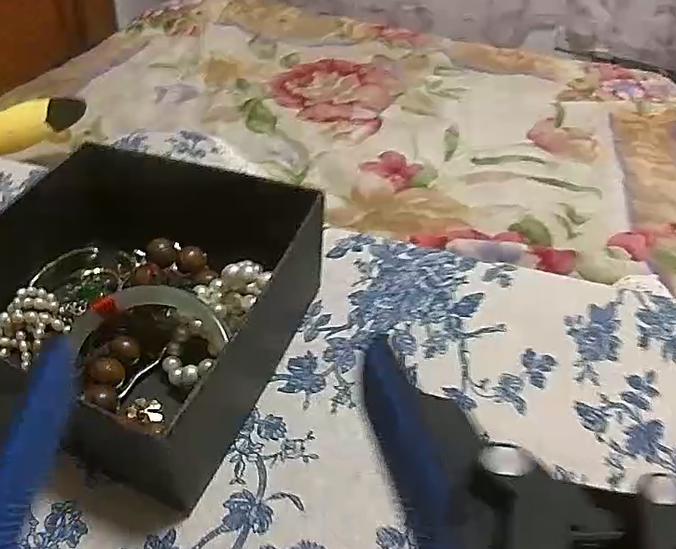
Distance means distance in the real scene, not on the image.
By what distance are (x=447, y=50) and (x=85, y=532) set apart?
1254 millimetres

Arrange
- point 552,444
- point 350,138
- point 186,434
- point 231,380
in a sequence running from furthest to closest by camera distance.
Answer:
point 350,138
point 552,444
point 231,380
point 186,434

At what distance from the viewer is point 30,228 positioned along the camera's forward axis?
0.786ft

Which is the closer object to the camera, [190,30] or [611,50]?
[190,30]

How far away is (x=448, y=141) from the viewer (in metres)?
0.947

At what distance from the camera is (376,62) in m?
1.177

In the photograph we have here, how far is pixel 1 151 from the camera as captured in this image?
0.634 meters

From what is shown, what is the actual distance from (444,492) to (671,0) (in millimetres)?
2136

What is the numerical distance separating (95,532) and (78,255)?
144 mm

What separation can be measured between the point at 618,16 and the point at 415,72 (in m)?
1.113

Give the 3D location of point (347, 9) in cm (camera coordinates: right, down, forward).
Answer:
(6.3, -95.9, 195.5)

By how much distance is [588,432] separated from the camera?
22.1cm

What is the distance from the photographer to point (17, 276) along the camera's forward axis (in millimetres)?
238

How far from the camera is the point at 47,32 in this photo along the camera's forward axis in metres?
1.105

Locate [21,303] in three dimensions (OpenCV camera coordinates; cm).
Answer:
(-14.2, 1.6, 23.3)

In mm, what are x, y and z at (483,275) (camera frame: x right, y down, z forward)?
(73, 2, 283)

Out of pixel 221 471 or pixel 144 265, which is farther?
pixel 144 265

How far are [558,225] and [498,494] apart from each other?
0.766m

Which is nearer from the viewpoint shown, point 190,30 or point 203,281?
point 203,281

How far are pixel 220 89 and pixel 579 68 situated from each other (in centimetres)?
81.8

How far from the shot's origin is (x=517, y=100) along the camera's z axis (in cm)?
107.8

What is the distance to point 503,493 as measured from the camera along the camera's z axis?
0.077 meters

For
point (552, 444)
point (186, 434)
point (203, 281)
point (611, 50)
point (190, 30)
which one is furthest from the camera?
point (611, 50)
